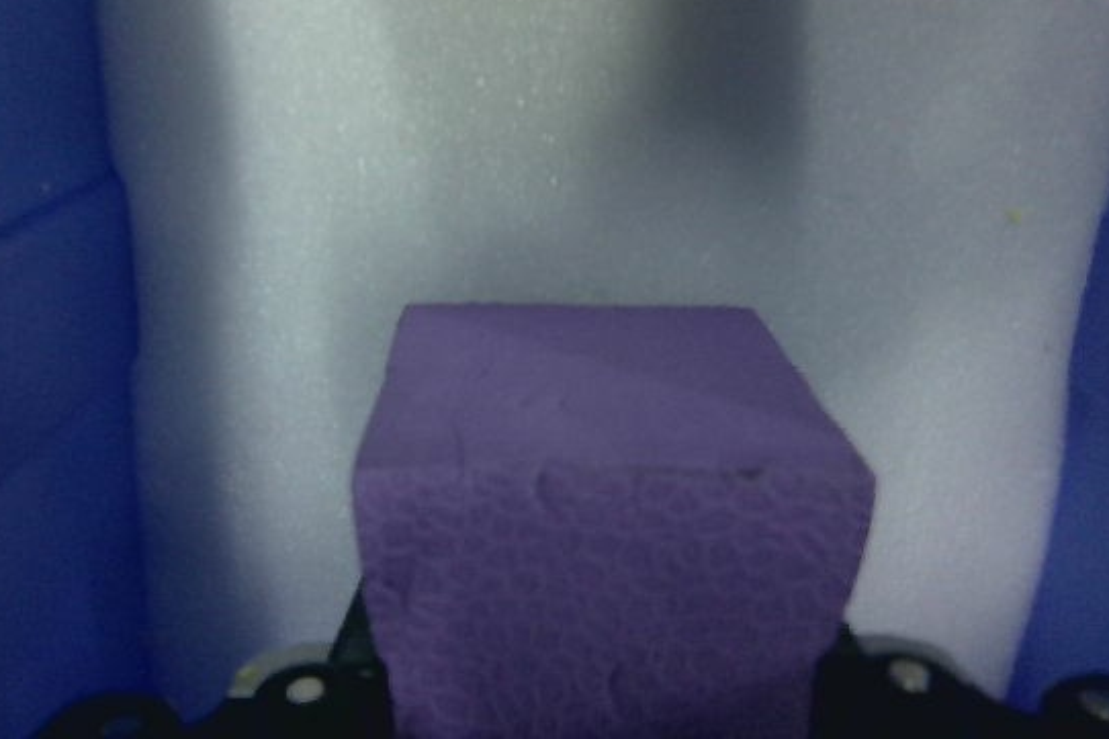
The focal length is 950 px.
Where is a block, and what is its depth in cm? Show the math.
Location: (612, 504)
Edges: (357, 522), (868, 522)
Span in the image = 868 - 357 = 511 px
True span ~ 6.0 cm
Distance from the camera = focal length * true span / span in the image = 950 * 6.0 / 511 = 11.2 cm
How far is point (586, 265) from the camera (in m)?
0.19
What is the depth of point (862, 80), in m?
0.18
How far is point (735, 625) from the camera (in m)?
0.12
